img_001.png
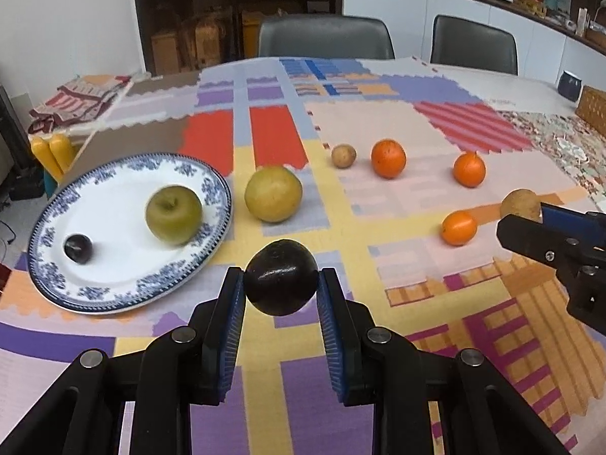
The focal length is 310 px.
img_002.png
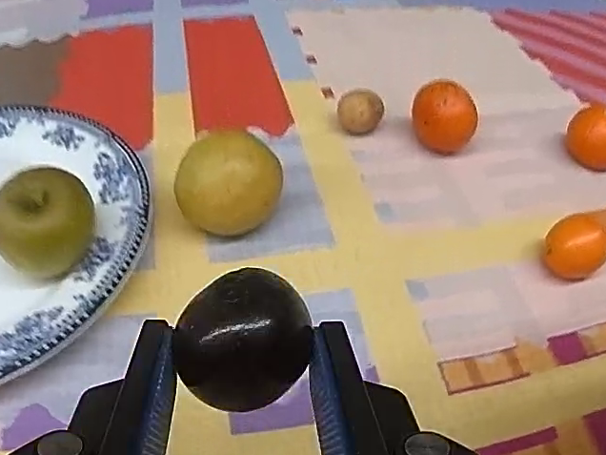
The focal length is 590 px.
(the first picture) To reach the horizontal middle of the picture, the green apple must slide right.
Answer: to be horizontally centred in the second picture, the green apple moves right.
